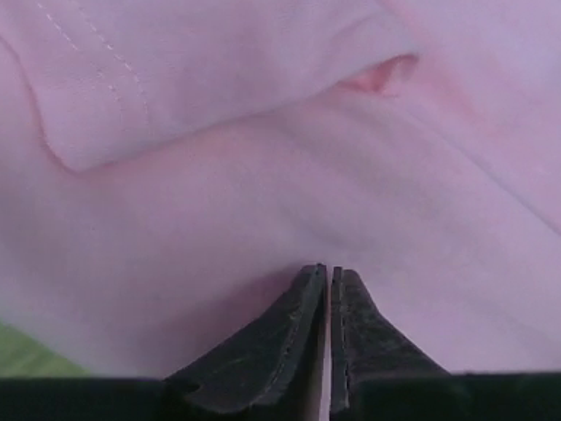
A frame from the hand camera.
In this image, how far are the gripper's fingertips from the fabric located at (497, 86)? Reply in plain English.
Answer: Something like 0.074 metres.
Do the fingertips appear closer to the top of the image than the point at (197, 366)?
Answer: Yes.
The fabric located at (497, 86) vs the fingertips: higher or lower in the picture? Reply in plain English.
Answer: The fabric located at (497, 86) is higher in the picture.
